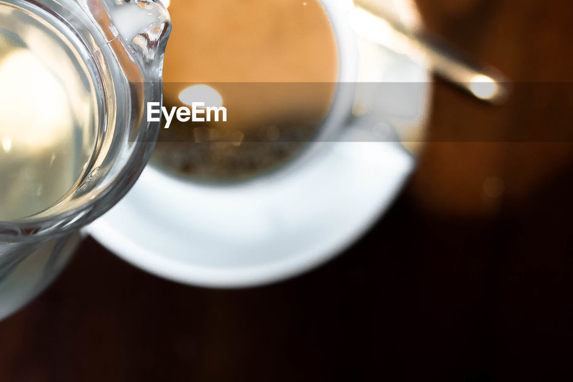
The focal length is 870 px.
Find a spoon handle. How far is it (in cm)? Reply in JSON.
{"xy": [432, 52], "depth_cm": 32.6}
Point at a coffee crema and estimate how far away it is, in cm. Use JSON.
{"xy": [240, 62], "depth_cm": 29.8}
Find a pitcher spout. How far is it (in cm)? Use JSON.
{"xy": [141, 22], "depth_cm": 22.8}
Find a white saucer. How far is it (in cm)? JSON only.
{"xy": [307, 184], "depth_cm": 30.8}
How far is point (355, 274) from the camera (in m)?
0.33
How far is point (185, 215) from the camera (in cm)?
30.1
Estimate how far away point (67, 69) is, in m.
0.24
